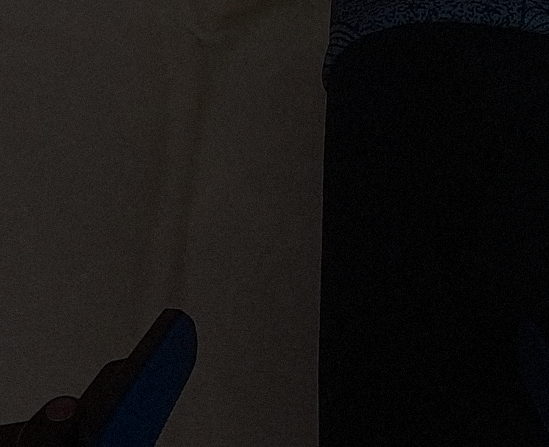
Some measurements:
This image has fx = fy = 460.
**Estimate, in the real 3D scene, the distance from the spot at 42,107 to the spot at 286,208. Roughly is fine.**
~14 cm

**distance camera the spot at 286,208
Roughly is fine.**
~21 cm

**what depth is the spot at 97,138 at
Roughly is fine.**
~21 cm

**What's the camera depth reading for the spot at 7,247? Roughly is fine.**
~21 cm

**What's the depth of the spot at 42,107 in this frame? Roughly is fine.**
~22 cm

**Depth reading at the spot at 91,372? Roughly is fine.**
~20 cm

